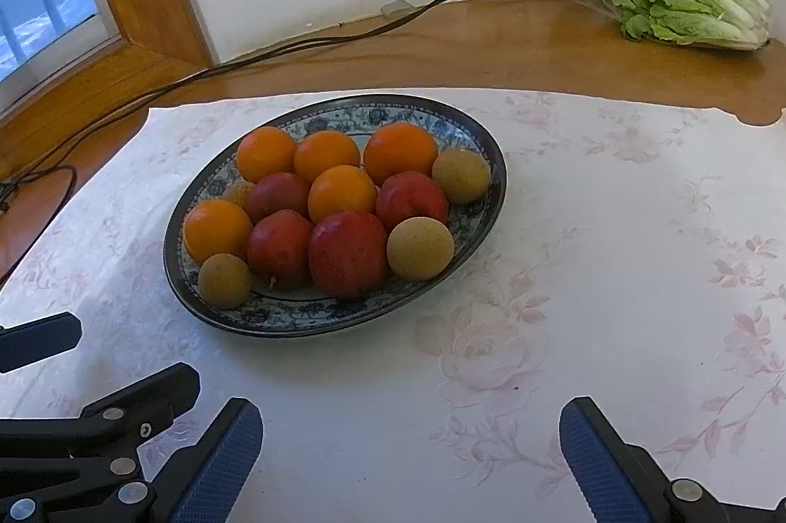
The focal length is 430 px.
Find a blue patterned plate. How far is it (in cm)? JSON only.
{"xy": [300, 312], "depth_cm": 17.2}
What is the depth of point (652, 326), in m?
0.152
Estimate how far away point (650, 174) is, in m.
0.207
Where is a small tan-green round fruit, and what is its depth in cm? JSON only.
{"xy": [421, 246], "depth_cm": 15.4}
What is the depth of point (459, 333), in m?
0.166
